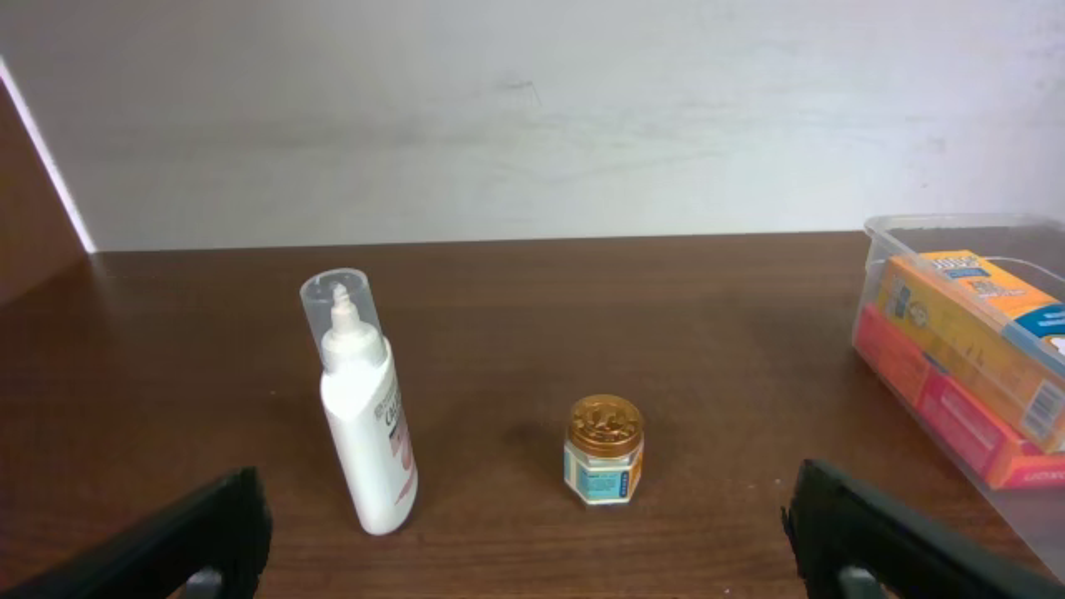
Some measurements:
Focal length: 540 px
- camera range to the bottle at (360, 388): 0.240 m
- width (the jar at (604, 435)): 0.041 m
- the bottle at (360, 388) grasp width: 0.033 m
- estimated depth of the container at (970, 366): 0.304 m
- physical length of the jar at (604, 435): 0.059 m
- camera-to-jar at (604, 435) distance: 0.281 m
